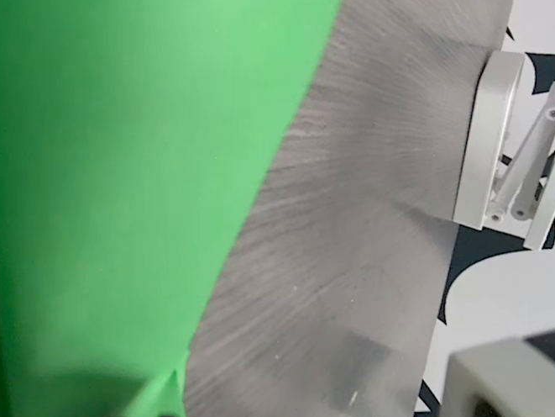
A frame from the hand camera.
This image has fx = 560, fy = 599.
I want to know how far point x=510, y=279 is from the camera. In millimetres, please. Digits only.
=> 722
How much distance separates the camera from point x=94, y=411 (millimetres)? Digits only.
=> 88
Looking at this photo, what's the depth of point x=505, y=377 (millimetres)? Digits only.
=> 159
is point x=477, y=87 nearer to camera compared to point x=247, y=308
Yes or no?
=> No.
